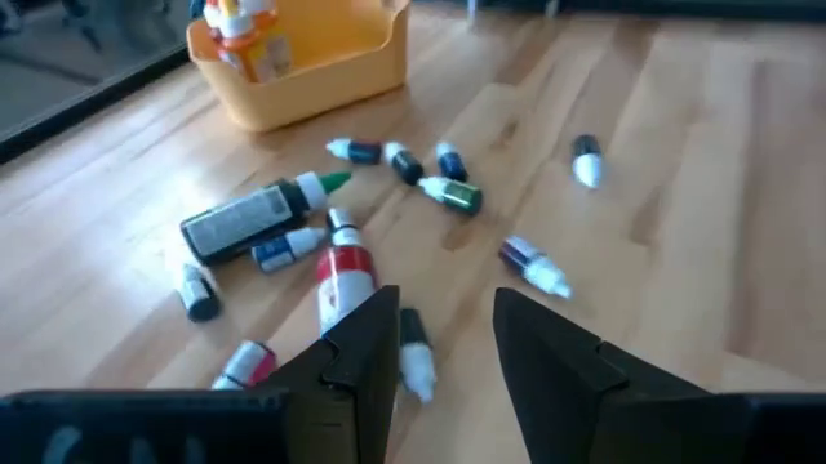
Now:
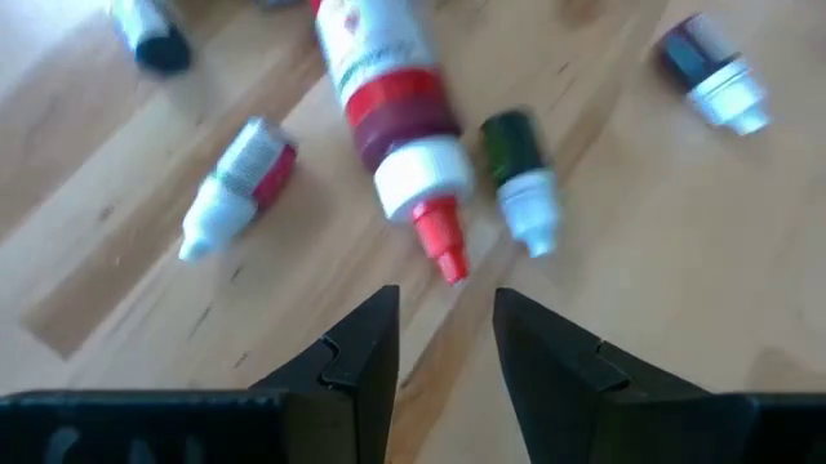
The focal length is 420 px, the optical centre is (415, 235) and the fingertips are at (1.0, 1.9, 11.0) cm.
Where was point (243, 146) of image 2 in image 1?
[240, 355]
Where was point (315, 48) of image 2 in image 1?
[294, 290]
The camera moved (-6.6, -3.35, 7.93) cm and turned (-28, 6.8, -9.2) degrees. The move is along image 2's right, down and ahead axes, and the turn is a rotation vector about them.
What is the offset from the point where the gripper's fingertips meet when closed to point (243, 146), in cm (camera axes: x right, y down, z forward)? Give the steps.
Match in image 1: (240, 355)
Lens distortion: small
Corrected for the turn = (240, 355) rotated by (28, -6.8, 9.2) degrees = (177, 111)
Disparity in x = 177 - 243 = -66 px
Pixels from centre = 177 - 415 = -238 px
Depth = (focal length · move right - pixels from centre · move ahead) / disparity = (420 · (-6.6) - (-238) · 7.93) / (-66) = (-2772 - (-1887.34)) / (-66) = -884.66 / (-66) = 13.4 cm
Right of the camera = (x - centre x) · depth / focal length = (243 - 415) · 13.4 / 420 = -5.5 cm
Down from the camera = (y - centre y) · depth / focal length = (146 - 235) · 13.4 / 420 = -2.8 cm
Offset = (right, down, depth) - fingertips = (-5.5, -2.8, 13.4) - (1.0, 1.9, 11.0) = (-6.5, -4.7, 2.4) cm
Between the fingers? no
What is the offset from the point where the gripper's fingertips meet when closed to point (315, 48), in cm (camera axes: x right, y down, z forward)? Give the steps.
Match in image 1: (294, 290)
Lens distortion: small
Corrected for the turn = (294, 290) rotated by (28, -6.8, 9.2) degrees = (236, 48)
Disparity in x = 236 - 315 = -79 px
Pixels from centre = 236 - 415 = -179 px
Depth = (focal length · move right - pixels from centre · move ahead) / disparity = (420 · (-6.6) - (-179) · 7.93) / (-79) = (-2772 - (-1419.47)) / (-79) = -1352.53 / (-79) = 17.1 cm
Right of the camera = (x - centre x) · depth / focal length = (315 - 415) · 17.1 / 420 = -4.1 cm
Down from the camera = (y - centre y) · depth / focal length = (48 - 235) · 17.1 / 420 = -7.6 cm
Offset = (right, down, depth) - fingertips = (-4.1, -7.6, 17.1) - (1.0, 1.9, 11.0) = (-5.1, -9.5, 6.1) cm
Between the fingers? no
